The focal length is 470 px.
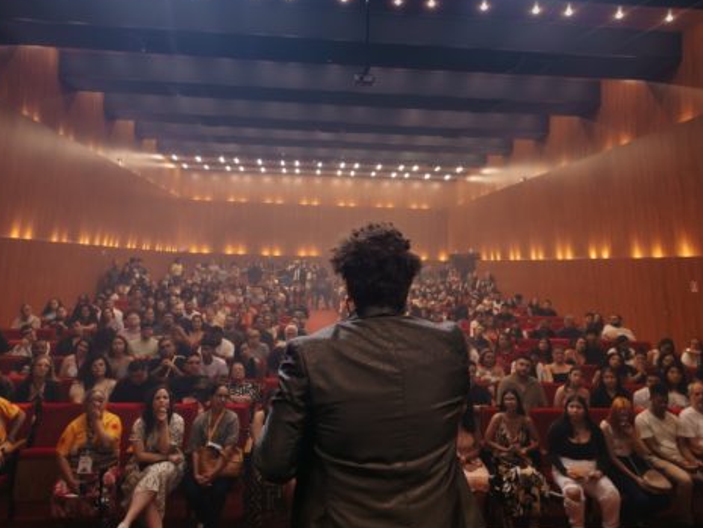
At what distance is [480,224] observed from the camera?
18.9 meters

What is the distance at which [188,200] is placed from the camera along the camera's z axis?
22353 mm

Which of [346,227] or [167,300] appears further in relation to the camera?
[346,227]

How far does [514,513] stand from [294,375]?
321 centimetres

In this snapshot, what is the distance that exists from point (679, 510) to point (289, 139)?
13971 millimetres

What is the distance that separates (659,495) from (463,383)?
3.55 meters

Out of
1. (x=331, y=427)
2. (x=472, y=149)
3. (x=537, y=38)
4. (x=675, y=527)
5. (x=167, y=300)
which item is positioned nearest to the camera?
(x=331, y=427)

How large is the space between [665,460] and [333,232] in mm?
20671

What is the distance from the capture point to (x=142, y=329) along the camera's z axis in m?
7.55

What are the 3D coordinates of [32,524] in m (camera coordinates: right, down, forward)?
(-2.50, 2.02, 4.05)

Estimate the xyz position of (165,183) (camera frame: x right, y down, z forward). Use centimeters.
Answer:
(-798, -354, 2051)

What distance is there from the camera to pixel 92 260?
1261 cm

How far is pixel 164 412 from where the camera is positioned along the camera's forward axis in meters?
3.87

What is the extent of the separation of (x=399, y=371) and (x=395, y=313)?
0.17 metres

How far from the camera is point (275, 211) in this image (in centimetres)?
2396

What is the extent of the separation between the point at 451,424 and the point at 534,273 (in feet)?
43.5

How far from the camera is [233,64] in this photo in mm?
10141

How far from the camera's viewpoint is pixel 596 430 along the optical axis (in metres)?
3.99

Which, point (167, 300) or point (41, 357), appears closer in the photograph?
point (41, 357)

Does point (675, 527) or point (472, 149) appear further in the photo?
point (472, 149)

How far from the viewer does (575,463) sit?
12.7 feet

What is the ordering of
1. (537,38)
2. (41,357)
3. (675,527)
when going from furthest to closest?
(537,38) → (41,357) → (675,527)

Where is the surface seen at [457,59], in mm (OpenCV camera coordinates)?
(1942, -3733, 8209)
